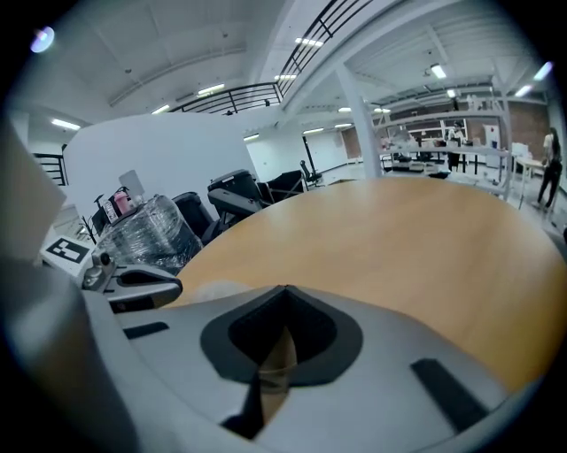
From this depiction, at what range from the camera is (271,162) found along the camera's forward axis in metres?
4.765

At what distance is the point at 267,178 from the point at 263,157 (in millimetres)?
777

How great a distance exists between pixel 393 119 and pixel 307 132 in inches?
140.12

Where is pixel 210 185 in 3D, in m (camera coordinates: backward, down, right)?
(-1.317, -0.403, -0.820)

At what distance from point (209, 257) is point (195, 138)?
7.402ft

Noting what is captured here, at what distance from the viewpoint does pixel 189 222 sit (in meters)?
1.330

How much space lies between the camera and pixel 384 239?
220 mm

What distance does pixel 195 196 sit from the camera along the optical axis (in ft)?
4.569

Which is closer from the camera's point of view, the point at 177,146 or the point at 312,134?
the point at 177,146

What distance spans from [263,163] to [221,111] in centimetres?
223.3

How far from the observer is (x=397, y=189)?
39.7cm

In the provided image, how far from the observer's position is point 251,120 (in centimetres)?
323.0

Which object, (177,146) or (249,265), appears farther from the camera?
(177,146)

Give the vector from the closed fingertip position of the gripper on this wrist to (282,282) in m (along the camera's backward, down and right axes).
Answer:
(-0.111, 0.051, 0.001)

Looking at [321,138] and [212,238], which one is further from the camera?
[321,138]

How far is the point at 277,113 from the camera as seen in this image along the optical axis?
130.97 inches

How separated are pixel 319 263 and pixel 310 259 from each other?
2.1 centimetres

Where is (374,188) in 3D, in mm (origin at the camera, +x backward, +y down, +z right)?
(-476, -135, 357)

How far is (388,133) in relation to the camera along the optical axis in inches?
65.23

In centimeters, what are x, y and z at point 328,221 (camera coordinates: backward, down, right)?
(-36.4, -0.2, 11.8)

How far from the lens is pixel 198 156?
1.737m

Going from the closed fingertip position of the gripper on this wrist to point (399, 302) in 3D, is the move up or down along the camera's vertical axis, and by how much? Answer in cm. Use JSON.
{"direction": "down", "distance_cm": 4.2}

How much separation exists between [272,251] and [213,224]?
33.69 inches

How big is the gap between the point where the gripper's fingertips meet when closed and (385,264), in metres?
0.174

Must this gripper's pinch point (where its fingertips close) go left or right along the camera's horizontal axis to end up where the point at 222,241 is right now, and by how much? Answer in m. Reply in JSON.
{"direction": "left", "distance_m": 0.231}

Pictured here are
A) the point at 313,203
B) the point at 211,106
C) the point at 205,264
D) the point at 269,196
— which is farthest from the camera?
the point at 211,106

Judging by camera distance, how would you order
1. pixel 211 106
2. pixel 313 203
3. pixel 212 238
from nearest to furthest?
pixel 313 203 → pixel 212 238 → pixel 211 106
